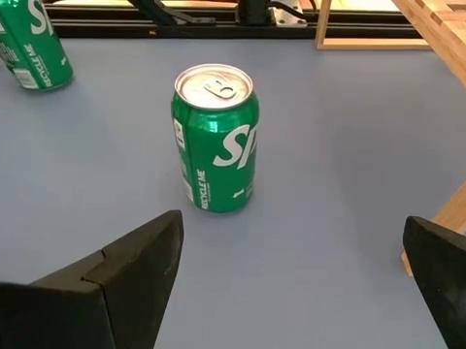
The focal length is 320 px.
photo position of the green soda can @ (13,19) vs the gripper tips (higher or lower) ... higher
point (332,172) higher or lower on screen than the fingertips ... higher
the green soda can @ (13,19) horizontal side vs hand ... left
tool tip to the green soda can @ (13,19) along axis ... 263 millimetres
